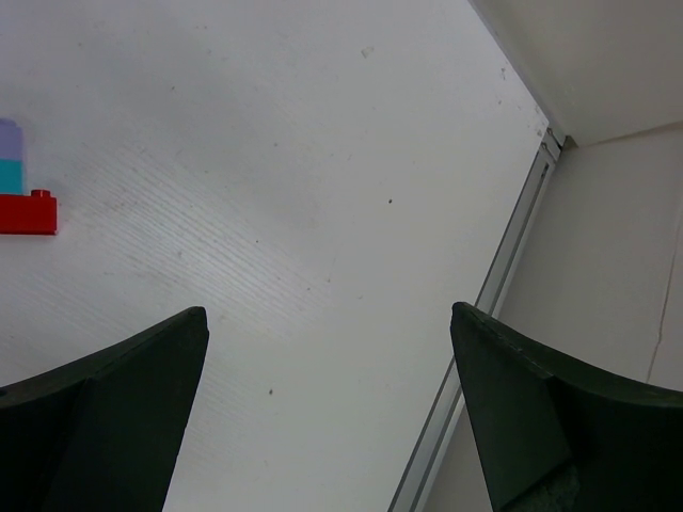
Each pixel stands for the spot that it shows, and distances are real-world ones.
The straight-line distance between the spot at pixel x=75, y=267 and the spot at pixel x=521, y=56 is 57.2 centimeters.
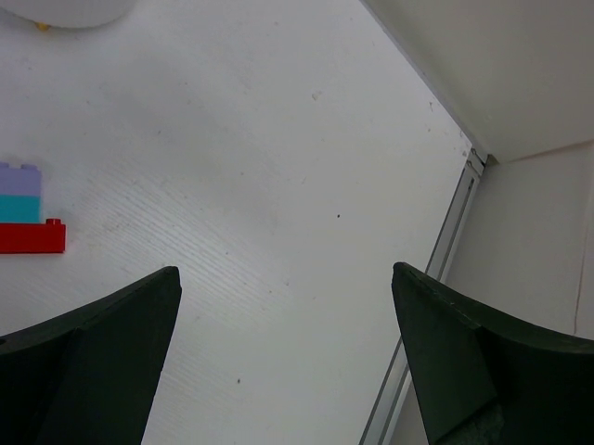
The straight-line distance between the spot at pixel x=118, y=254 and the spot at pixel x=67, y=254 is 3.7 centimeters.
